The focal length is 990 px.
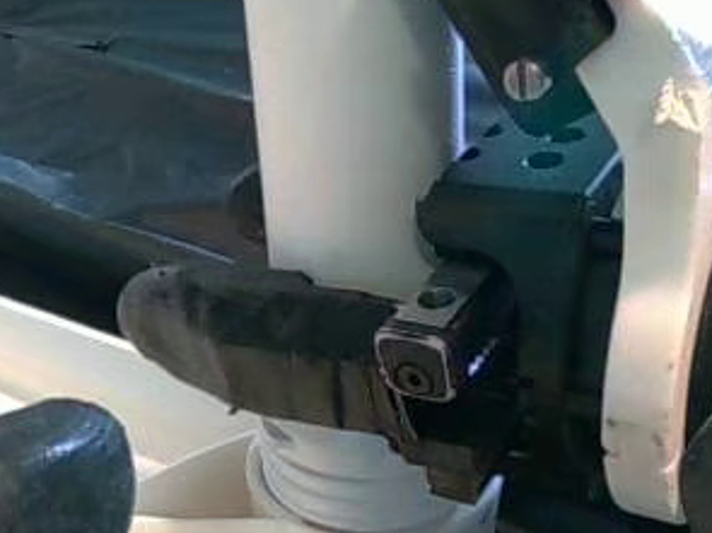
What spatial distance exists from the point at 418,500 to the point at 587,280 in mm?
62

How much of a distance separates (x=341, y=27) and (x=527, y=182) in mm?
34

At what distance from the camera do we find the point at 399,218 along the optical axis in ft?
0.50

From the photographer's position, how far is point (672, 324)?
0.12 m

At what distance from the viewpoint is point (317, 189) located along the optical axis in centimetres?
15.5

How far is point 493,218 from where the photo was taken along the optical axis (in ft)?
0.46

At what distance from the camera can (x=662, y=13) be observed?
11.3 centimetres

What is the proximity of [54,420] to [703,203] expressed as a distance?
0.08 metres

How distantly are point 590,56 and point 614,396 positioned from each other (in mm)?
44

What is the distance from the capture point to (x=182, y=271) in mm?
168

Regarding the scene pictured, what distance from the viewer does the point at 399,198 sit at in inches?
6.01

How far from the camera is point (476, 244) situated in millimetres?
142

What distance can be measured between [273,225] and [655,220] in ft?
0.21

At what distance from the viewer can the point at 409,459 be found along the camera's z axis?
0.482 ft

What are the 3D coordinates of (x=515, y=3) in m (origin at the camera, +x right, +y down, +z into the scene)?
(0.018, -0.030, 0.118)

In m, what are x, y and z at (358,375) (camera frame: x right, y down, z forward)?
(0.000, 0.016, 0.143)

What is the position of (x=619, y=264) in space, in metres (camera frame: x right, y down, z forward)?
(0.035, 0.000, 0.132)
